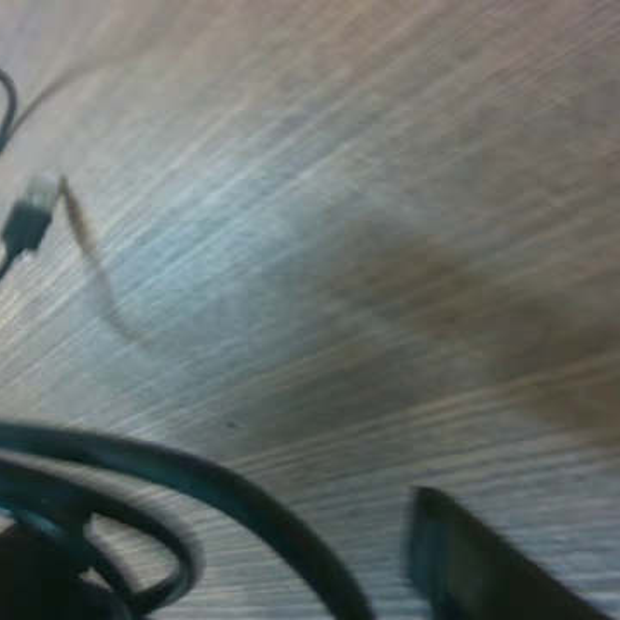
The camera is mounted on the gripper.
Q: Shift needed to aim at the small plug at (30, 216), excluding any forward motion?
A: left 97 mm and up 9 mm
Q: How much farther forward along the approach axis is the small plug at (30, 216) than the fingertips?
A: about 158 mm
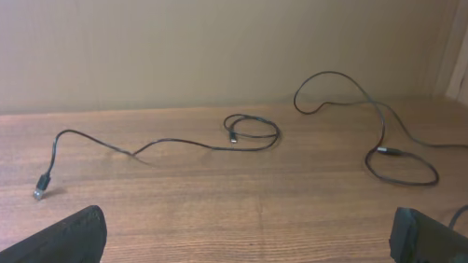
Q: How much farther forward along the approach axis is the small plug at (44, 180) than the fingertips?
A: about 236 mm
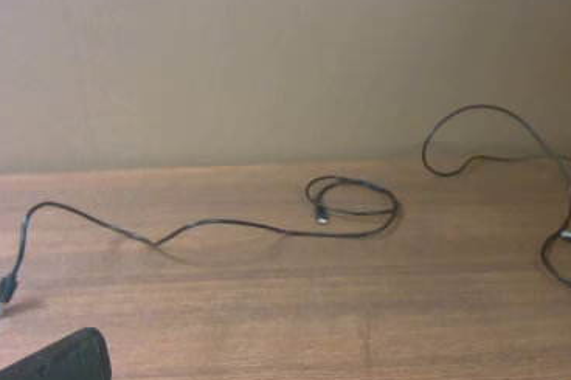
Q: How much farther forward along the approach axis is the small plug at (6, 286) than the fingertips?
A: about 236 mm
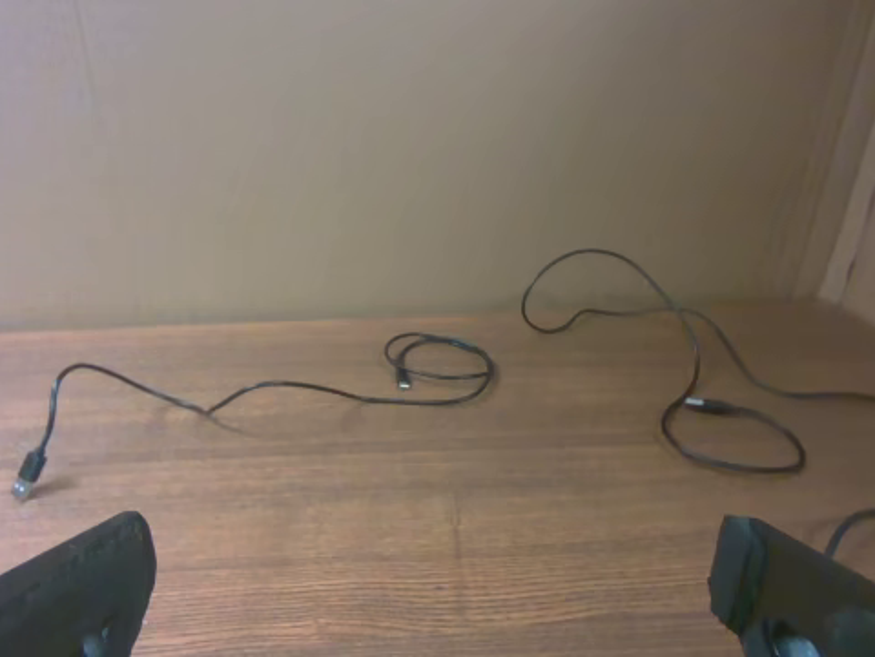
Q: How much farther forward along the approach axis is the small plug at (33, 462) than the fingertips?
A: about 236 mm
